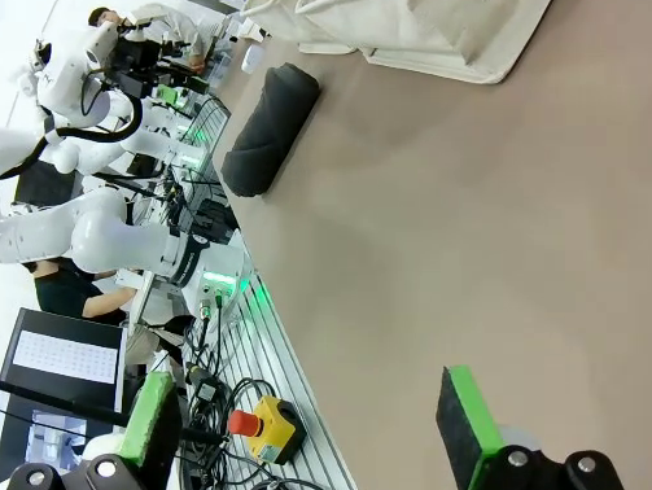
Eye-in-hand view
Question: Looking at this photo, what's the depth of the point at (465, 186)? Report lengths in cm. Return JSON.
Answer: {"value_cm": 35.1}

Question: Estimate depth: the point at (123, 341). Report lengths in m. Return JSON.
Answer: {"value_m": 1.342}

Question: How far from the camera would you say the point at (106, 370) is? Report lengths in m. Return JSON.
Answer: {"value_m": 1.226}

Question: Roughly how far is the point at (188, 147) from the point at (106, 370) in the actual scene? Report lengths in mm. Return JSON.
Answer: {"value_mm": 1269}

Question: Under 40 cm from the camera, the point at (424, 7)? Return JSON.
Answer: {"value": true}

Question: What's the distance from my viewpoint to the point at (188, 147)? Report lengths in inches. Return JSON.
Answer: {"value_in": 85.8}

